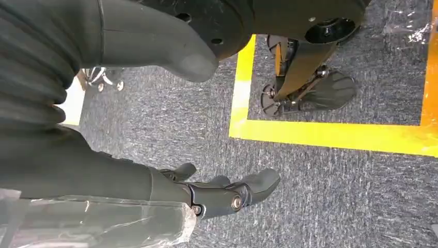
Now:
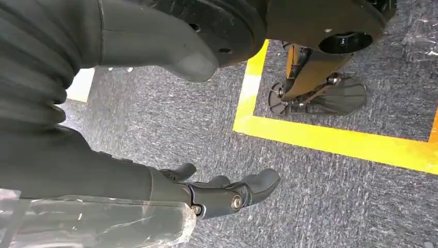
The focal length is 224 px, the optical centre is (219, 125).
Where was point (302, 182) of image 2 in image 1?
[303, 179]
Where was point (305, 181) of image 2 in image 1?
[306, 178]
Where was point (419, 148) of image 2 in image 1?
[412, 132]
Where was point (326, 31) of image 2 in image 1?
[310, 20]
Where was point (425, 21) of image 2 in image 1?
[401, 12]
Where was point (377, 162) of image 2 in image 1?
[374, 151]
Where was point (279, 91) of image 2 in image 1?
[271, 92]
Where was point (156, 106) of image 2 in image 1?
[150, 121]
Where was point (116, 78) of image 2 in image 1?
[107, 98]
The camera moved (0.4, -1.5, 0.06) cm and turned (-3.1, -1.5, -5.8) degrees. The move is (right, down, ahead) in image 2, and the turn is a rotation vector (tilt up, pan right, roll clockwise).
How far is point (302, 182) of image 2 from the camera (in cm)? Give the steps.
Same point in image 1: (303, 179)
Lens distortion: small
Without the rotation = (303, 179) rotated by (3.1, 1.5, 5.8) degrees = (303, 175)
Disparity in y = 175 - 182 = -7 px, too small to triangulate
Depth by eye: about 55.4 cm
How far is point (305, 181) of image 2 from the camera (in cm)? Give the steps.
Same point in image 1: (306, 178)
Lens distortion: small
Without the rotation = (306, 178) rotated by (3.1, 1.5, 5.8) degrees = (306, 175)
Disparity in y = 175 - 181 = -6 px, too small to triangulate
Depth by eye: about 54.9 cm
